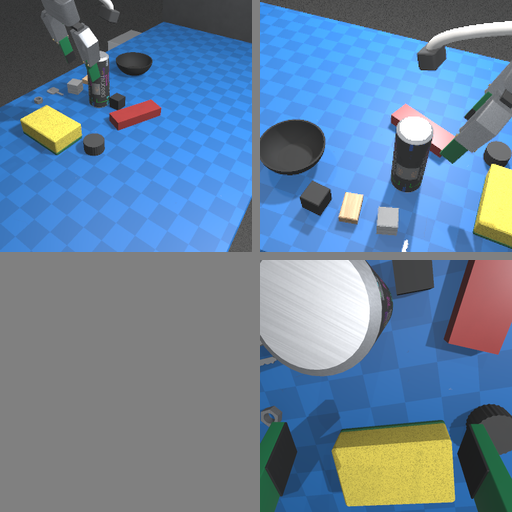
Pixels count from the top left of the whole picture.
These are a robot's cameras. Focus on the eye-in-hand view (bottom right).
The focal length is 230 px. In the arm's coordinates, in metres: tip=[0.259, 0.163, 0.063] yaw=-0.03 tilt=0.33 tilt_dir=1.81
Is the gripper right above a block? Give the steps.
Block: pixel (412, 276)
Going straight down, the gripper lands at: (389, 367)
Gap right in the picture ≈ 0.017 m
Gap up in the picture ≈ 0.080 m
Picture right, in the arm's axes = (cos(yaw), sin(yaw)) = (cos(-0.03), sin(-0.03)) = (1.000, -0.030)
Picture up, in the arm's axes = (-sin(yaw), cos(yaw)) = (0.030, 1.000)
Move = gap right × picture right + gap up × picture up = 0.017 × (1.000, -0.030) + 0.080 × (0.030, 1.000) = (0.019, 0.079) m
Goal = tip + move = (0.259, 0.163) + (0.019, 0.079) = (0.278, 0.242) m
Length of the move = √(0.019² + 0.079²) = 0.081 m
Lined up (within 0.02 m)? 0.081 ≥ 0.02, so no
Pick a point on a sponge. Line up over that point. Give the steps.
Sponge: pixel (395, 464)
Going straight down, the gripper lands at: (389, 367)
Gap right in the picture ≈ 0.010 m
Gap up in the picture ≈ -0.086 m
Picture right, in the arm's axes = (cos(yaw), sin(yaw)) = (cos(-0.03), sin(-0.03)) = (1.000, -0.030)
Picture up, in the arm's axes = (-sin(yaw), cos(yaw)) = (0.030, 1.000)
Move = gap right × picture right + gap up × picture up = 0.010 × (1.000, -0.030) + (-0.086) × (0.030, 1.000) = (0.007, -0.086) m
Goal = tip + move = (0.259, 0.163) + (0.007, -0.086) = (0.266, 0.077) m
Length of the move = √(0.007² + (-0.086)²) = 0.086 m
Lined up already (within 0.02 m)? 0.086 ≥ 0.02, so no
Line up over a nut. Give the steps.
Nut: pixel (267, 417)
Going straight down, the gripper lands at: (389, 367)
Gap right in the picture ≈ -0.137 m
Gap up in the picture ≈ -0.062 m
Picture right, in the arm's axes = (cos(yaw), sin(yaw)) = (cos(-0.03), sin(-0.03)) = (1.000, -0.030)
Picture up, in the arm's axes = (-sin(yaw), cos(yaw)) = (0.030, 1.000)
Move = gap right × picture right + gap up × picture up = -0.137 × (1.000, -0.030) + (-0.062) × (0.030, 1.000) = (-0.139, -0.058) m
Goal = tip + move = (0.259, 0.163) + (-0.139, -0.058) = (0.120, 0.105) m
Length of the move = √((-0.139)² + (-0.058)²) = 0.151 m
Lined up already (within 0.02 m)? 0.151 ≥ 0.02, so no
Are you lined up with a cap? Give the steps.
Cap: pixel (497, 426)
Going straight down, the gripper lands at: (389, 367)
Gap right in the picture ≈ 0.102 m
Gap up in the picture ≈ -0.047 m
Picture right, in the arm's axes = (cos(yaw), sin(yaw)) = (cos(-0.03), sin(-0.03)) = (1.000, -0.030)
Picture up, in the arm's axes = (-sin(yaw), cos(yaw)) = (0.030, 1.000)
Move = gap right × picture right + gap up × picture up = 0.102 × (1.000, -0.030) + (-0.047) × (0.030, 1.000) = (0.101, -0.050) m
Goal = tip + move = (0.259, 0.163) + (0.101, -0.050) = (0.360, 0.113) m
Length of the move = √(0.101² + (-0.050)²) = 0.113 m
Lined up (within 0.02 m)? 0.113 ≥ 0.02, so no
